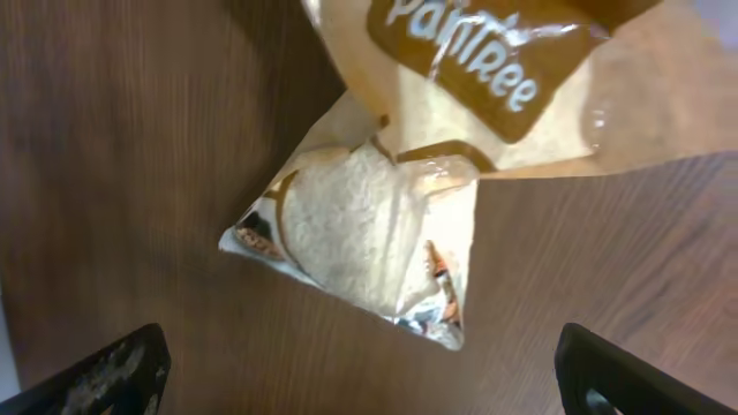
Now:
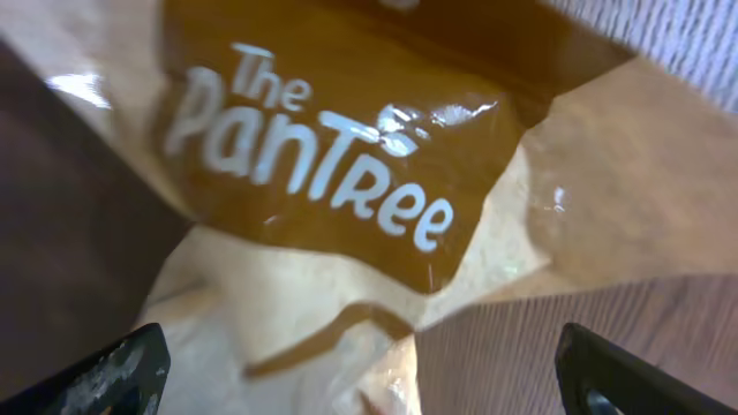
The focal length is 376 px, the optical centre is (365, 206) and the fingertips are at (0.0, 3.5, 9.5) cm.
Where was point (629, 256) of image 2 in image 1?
[646, 148]
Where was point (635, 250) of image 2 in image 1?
[651, 143]
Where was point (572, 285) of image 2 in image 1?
[603, 171]
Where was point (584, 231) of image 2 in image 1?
[617, 132]
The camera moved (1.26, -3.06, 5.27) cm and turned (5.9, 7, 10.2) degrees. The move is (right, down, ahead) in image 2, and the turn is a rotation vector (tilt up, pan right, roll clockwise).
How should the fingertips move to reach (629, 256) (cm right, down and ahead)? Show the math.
In image 1: (646, 148)
Lens distortion: small
With the camera's turn undone = (646, 148) rotated by (-5.9, -7, -10.2) degrees = (567, 149)
Disparity in y = 149 − 256 = -107 px
Pixels from centre = 149 − 206 = -57 px
Depth = (focal length × move down − pixels from centre × move ahead) ÷ disparity = (376 × (-3.06) − (-57) × 5.27) ÷ (-107) = (-1150.56 − (-300.39)) ÷ (-107) = -850.17 ÷ (-107) = 7.9 cm
Right of the camera = (x − centre x) × depth ÷ focal length = (629 − 365) × 7.9 ÷ 376 = 5.5 cm
Down from the camera = (y − centre y) × depth ÷ focal length = (256 − 206) × 7.9 ÷ 376 = 1.1 cm
Offset = (right, down, depth) − fingertips = (5.5, 1.1, 7.9) − (0.0, 3.5, 9.5) = (5.5, -2.4, -1.6) cm
If I closed now, would that point be between the fingertips? no
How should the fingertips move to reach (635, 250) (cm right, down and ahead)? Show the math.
In image 1: (651, 143)
Lens distortion: small
With the camera's turn undone = (651, 143) rotated by (-5.9, -7, -10.2) degrees = (570, 144)
Disparity in y = 144 − 250 = -106 px
Pixels from centre = 144 − 206 = -62 px
Depth = (focal length × move down − pixels from centre × move ahead) ÷ disparity = (376 × (-3.06) − (-62) × 5.27) ÷ (-106) = (-1150.56 − (-326.74)) ÷ (-106) = -823.82 ÷ (-106) = 7.8 cm
Right of the camera = (x − centre x) × depth ÷ focal length = (635 − 365) × 7.8 ÷ 376 = 5.6 cm
Down from the camera = (y − centre y) × depth ÷ focal length = (250 − 206) × 7.8 ÷ 376 = 0.9 cm
Offset = (right, down, depth) − fingertips = (5.6, 0.9, 7.8) − (0.0, 3.5, 9.5) = (5.6, -2.6, -1.7) cm
If I closed now, would that point be between the fingertips? no
